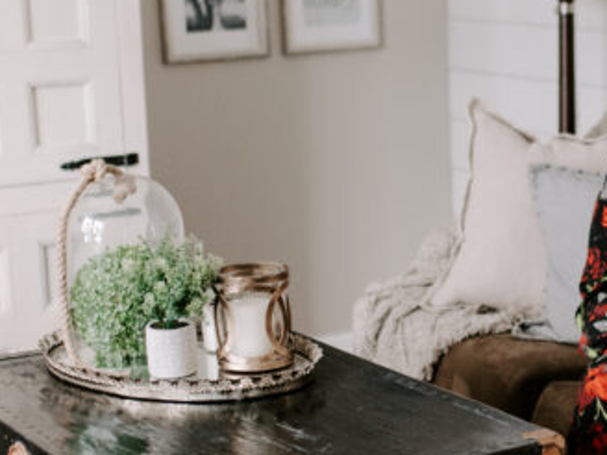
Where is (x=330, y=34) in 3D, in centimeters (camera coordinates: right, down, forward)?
(8, -56, 466)

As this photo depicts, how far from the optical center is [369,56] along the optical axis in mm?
4763

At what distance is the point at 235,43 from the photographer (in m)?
4.52

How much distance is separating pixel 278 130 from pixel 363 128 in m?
0.28

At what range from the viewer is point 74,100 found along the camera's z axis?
3.90 metres

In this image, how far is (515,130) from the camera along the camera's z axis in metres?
3.47

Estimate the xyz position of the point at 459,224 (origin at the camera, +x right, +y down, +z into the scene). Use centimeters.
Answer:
(35, -1, 354)

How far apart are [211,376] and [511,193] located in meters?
1.08

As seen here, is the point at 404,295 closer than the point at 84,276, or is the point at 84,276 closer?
the point at 84,276

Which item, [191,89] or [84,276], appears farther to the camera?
[191,89]

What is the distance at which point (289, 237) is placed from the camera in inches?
186

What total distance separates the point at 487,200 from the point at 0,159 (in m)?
1.18

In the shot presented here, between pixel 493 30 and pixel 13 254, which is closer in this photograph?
pixel 13 254

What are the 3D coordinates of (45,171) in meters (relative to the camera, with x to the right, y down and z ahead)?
(-0.60, -0.13, 3.89)

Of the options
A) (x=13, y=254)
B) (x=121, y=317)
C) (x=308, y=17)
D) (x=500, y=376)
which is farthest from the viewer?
(x=308, y=17)

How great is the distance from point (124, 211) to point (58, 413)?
40cm

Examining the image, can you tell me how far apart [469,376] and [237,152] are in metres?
1.66

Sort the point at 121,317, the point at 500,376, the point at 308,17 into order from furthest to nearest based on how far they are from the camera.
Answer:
the point at 308,17 > the point at 500,376 > the point at 121,317

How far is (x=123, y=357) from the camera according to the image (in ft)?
8.32

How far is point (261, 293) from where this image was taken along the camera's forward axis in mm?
2448

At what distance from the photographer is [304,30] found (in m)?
4.63

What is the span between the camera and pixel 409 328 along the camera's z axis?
333cm

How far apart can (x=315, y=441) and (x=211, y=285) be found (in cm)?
39
